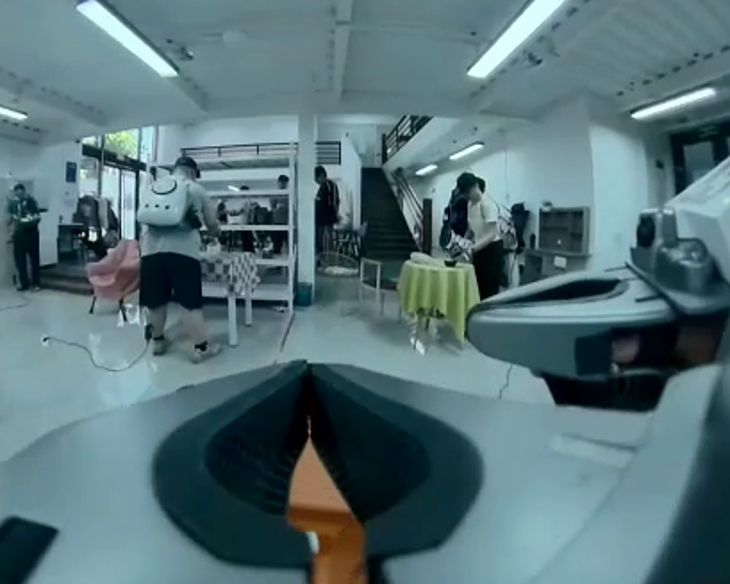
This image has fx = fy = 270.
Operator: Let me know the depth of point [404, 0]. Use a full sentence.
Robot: The camera sees point [404, 0] at a depth of 1.415 m.
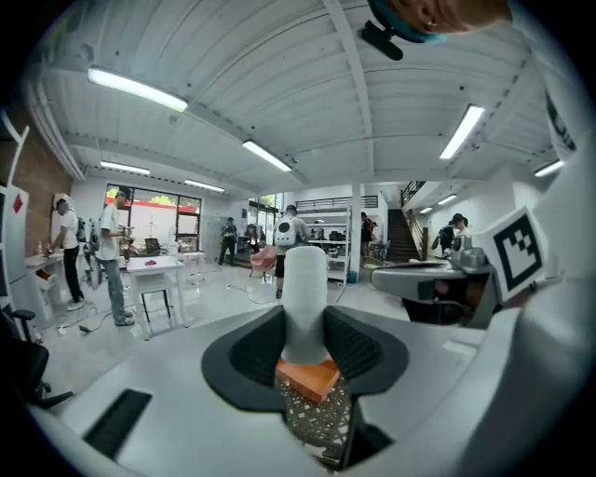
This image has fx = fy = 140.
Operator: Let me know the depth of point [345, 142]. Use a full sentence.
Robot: The camera sees point [345, 142] at a depth of 2.204 m.
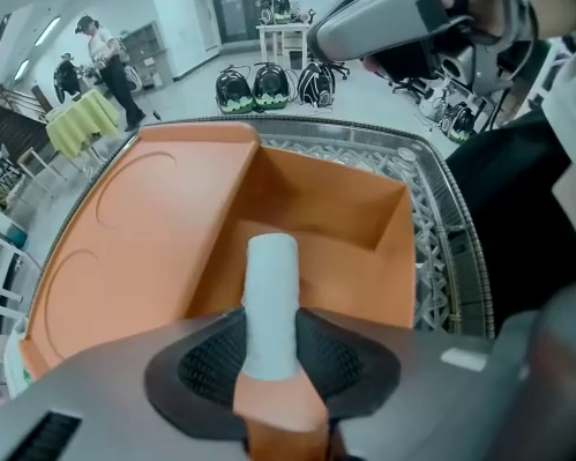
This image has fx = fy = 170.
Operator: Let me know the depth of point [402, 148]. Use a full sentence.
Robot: The camera sees point [402, 148] at a depth of 0.254 m.
